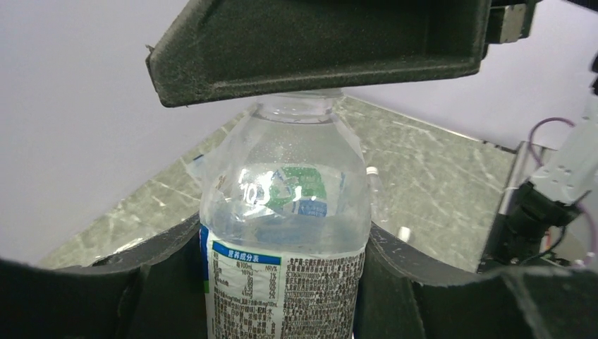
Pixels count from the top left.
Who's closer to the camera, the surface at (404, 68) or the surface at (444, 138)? That's the surface at (404, 68).
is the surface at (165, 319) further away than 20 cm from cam nope
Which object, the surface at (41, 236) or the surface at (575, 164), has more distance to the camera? The surface at (41, 236) is the more distant one.
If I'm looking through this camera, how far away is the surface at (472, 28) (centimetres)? That's 7.1 cm.
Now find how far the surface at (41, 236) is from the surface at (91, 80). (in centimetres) About 32.3 cm.
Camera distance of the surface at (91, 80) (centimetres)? It's roughly 55.7 cm from the lens.
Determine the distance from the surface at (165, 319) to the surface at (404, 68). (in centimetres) It's about 8.5 cm.
